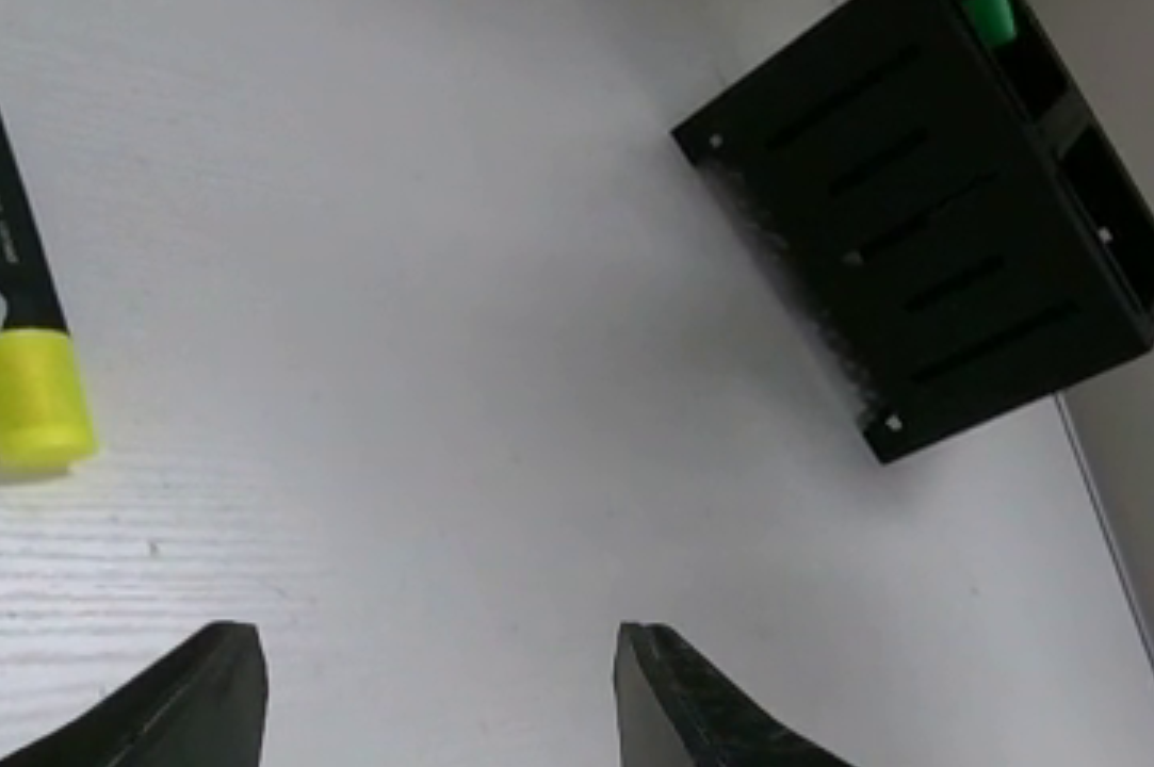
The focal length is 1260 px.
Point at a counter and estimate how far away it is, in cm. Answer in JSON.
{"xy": [477, 461], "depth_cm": 42.2}
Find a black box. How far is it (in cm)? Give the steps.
Position in the image: (941, 206)
Endpoints: (821, 22), (1058, 391)
Apparent size = √((1058 − 821)² + (391 − 22)²) = 439 px
True size ≈ 18.5 cm
Depth = focal length × true size / apparent size = 1260 × 18.5 / 439 = 53.1 cm
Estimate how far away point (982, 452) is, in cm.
67.3
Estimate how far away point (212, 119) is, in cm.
39.8
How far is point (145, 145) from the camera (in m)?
0.377
